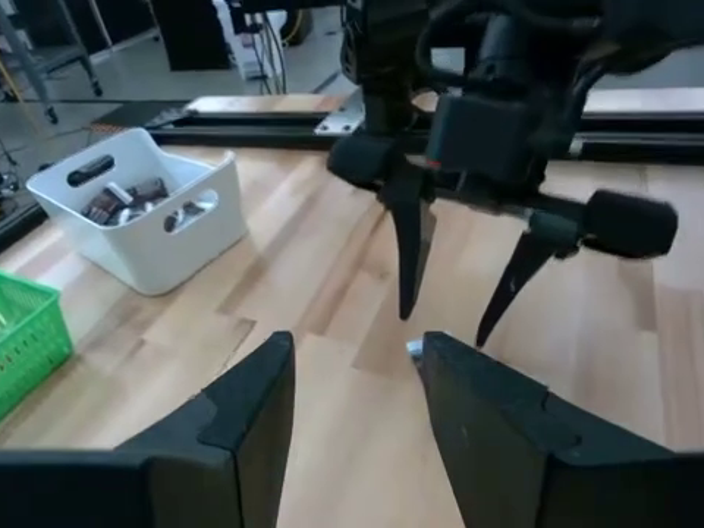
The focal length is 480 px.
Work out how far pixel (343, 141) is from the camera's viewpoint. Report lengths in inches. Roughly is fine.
roughly 11 inches
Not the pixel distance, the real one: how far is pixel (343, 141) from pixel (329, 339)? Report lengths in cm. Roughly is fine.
roughly 14 centimetres
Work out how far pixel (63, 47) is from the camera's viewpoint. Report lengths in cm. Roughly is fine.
roughly 395 centimetres
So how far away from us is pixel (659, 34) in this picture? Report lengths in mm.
roughly 204 millimetres
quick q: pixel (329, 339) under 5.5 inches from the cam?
nope
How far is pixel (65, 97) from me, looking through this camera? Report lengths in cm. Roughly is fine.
roughly 407 centimetres
